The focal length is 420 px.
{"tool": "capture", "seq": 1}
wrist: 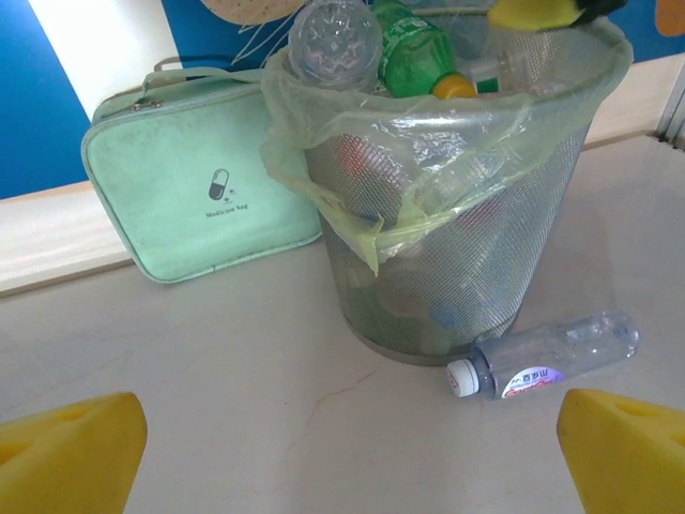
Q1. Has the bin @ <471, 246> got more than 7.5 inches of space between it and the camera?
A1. Yes.

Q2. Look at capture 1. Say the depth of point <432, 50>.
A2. 12.6 inches.

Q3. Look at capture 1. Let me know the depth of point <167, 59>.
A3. 19.1 inches.

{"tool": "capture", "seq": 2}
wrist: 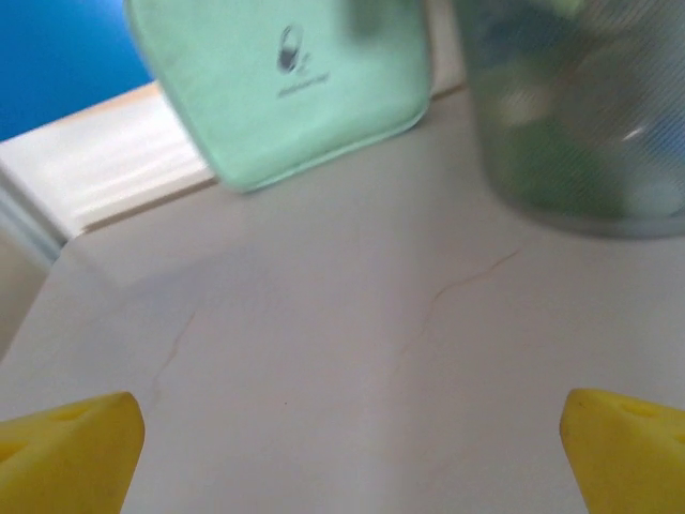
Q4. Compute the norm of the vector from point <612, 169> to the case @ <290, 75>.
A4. 11.6 inches.

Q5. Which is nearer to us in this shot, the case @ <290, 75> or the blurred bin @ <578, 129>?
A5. The blurred bin.

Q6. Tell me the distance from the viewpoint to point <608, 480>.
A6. 3.1 inches.

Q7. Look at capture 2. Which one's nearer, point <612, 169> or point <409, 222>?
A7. Point <612, 169>.

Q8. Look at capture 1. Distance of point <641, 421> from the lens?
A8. 2.9 inches.

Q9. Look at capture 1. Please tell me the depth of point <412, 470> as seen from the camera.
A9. 14.2 inches.

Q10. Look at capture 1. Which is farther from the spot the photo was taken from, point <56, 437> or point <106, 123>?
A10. Point <106, 123>.

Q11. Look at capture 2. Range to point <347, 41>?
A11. 15.9 inches.

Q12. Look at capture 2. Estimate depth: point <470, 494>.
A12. 8.0 inches.

